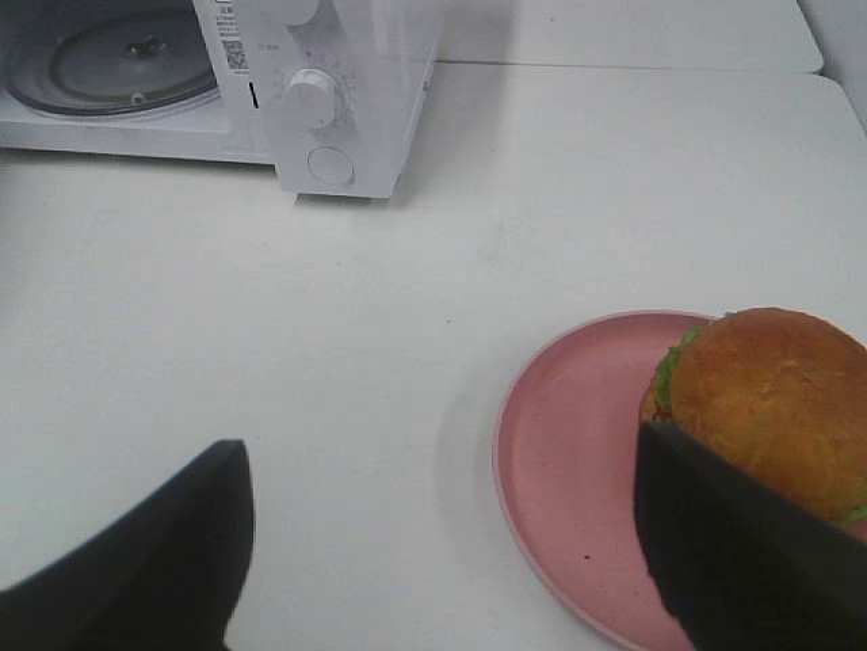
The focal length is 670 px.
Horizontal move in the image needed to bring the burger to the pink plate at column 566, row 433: left.
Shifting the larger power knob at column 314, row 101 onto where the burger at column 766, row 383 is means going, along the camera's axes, 22.6 centimeters right, 17.2 centimeters down and 16.2 centimeters back.
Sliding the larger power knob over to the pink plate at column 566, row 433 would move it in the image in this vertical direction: down.
